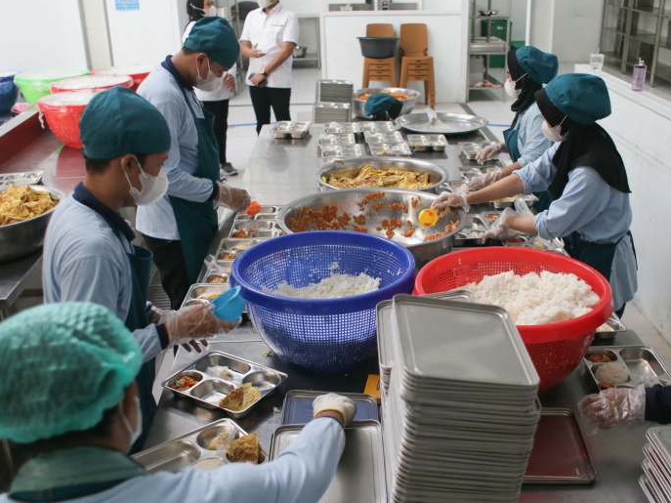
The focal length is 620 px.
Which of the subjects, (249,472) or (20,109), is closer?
(249,472)

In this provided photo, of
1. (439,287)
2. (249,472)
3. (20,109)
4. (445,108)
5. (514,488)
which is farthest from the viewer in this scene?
(445,108)

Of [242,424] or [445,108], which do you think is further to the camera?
[445,108]

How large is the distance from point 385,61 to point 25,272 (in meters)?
7.32

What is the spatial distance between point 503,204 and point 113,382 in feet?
10.2

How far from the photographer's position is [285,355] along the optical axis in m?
2.08

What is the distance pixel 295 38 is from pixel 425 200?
175 inches

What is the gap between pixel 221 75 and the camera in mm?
3392

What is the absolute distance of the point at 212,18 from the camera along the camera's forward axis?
3585 mm

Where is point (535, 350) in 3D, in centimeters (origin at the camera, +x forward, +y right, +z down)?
(173, 57, 28)

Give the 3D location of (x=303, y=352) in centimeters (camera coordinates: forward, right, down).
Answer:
(201, -10, 33)

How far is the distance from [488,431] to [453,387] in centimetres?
14

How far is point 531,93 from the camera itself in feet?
13.4

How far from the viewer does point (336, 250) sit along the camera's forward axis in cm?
244

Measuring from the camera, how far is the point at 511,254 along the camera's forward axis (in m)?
2.28

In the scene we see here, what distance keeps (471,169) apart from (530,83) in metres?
0.68

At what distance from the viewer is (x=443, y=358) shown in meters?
1.26

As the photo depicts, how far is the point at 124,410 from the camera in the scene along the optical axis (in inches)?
42.1

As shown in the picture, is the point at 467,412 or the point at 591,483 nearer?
the point at 467,412

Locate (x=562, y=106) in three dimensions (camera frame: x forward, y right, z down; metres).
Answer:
(2.63, 0.98, -0.63)

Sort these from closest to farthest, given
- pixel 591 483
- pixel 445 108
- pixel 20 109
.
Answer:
pixel 591 483
pixel 20 109
pixel 445 108

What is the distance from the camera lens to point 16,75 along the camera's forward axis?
544cm

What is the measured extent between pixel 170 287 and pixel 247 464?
2.61 metres
